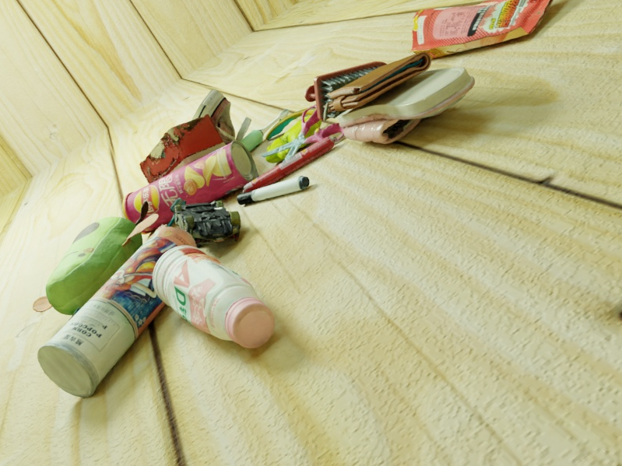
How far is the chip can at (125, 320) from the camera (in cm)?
79.4
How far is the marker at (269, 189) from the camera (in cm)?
94.7
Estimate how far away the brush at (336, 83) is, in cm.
103.6
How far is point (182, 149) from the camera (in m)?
1.143
